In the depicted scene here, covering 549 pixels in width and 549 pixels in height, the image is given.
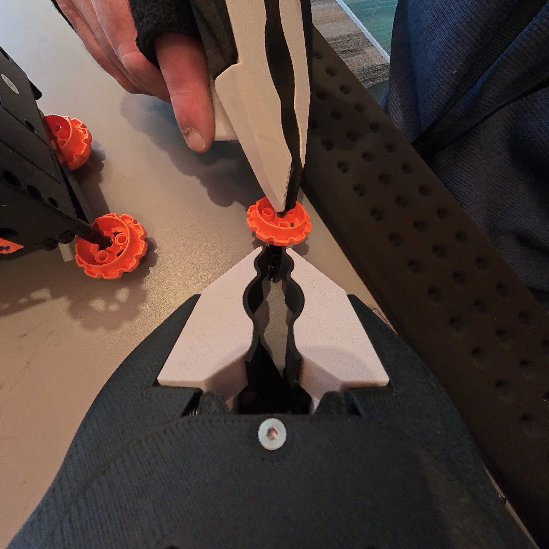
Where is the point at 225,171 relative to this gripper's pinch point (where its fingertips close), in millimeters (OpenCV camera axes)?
(-37, -62, 22)

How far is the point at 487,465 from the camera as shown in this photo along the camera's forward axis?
0.457 ft

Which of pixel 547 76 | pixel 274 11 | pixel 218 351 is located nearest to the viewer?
pixel 218 351

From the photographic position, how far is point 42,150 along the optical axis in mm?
106

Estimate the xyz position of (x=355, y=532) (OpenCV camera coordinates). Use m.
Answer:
(0.013, 0.042, 0.038)

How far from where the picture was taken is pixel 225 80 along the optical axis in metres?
0.09

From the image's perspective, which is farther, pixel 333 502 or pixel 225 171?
pixel 225 171

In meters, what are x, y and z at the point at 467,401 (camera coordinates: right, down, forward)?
(0.114, 0.075, 0.136)

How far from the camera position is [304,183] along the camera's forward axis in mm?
174

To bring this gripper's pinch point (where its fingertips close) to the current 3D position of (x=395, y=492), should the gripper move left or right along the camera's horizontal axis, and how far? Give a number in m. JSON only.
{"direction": "right", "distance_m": 0.022}

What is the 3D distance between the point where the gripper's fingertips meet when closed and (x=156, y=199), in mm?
89

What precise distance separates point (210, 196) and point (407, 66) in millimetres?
216

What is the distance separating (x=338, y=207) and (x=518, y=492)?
0.20 m

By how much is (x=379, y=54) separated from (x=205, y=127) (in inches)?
82.63

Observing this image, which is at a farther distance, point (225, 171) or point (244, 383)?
point (225, 171)

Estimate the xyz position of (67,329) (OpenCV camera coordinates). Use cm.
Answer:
(-11.5, 3.1, 12.8)

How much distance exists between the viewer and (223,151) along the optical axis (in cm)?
17.9

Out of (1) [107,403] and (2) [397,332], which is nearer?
(1) [107,403]

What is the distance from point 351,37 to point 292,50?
2093 millimetres

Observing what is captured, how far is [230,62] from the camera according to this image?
8.7 cm

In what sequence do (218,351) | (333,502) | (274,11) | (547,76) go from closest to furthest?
(333,502) < (218,351) < (274,11) < (547,76)

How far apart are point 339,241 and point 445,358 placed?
98 millimetres

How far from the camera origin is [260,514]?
0.04 metres

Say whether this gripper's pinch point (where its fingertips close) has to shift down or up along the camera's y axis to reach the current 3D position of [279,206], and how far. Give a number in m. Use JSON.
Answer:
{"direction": "up", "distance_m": 0.022}

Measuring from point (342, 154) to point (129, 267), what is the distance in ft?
0.53

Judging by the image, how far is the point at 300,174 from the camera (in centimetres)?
12.6

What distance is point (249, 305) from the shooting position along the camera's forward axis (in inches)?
3.94
